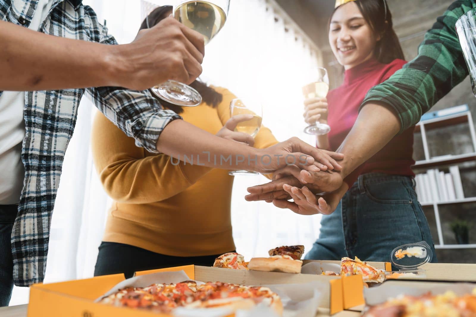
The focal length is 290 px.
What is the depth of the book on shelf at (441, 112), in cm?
188.2
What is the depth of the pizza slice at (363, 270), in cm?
49.0
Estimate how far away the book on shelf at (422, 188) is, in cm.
194.8
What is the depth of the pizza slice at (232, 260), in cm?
58.9
